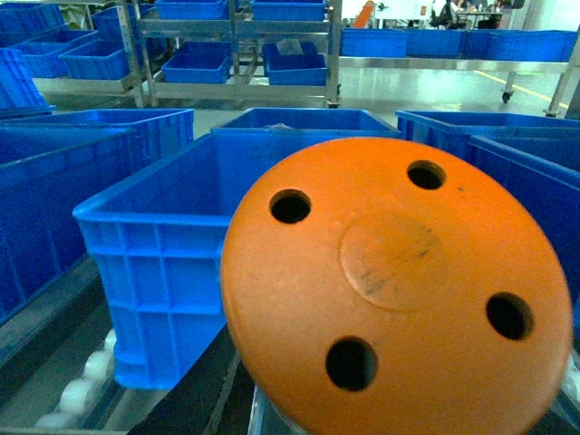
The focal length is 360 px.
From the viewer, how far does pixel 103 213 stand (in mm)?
252

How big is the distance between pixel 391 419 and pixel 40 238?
0.505 m

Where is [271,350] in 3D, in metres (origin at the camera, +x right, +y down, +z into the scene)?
(-0.005, 0.022, 0.065)

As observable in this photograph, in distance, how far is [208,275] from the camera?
0.855ft

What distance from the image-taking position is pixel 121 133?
0.630 m

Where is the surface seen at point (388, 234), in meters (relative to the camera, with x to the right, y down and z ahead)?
(0.018, 0.002, 0.074)

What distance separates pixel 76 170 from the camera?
50.5cm

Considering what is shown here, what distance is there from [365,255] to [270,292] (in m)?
0.020

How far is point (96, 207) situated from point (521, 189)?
1.659 feet

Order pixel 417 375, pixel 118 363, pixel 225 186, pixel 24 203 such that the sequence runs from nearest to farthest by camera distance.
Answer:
pixel 417 375 → pixel 118 363 → pixel 24 203 → pixel 225 186

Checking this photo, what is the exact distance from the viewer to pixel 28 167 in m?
0.416

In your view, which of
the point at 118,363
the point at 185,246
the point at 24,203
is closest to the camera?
the point at 185,246

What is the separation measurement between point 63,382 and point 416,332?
410 mm

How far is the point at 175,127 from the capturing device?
0.943 m

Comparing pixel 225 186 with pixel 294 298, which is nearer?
pixel 294 298

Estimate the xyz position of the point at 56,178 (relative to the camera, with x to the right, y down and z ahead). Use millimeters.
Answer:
(-310, -61, 467)

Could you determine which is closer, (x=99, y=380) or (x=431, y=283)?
(x=431, y=283)

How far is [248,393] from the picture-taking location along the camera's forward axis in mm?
79

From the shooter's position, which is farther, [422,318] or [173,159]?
[173,159]

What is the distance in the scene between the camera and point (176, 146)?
943 mm

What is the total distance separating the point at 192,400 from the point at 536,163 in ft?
1.670

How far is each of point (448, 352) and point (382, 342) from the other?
0.011m

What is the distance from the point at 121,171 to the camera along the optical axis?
2.096 ft
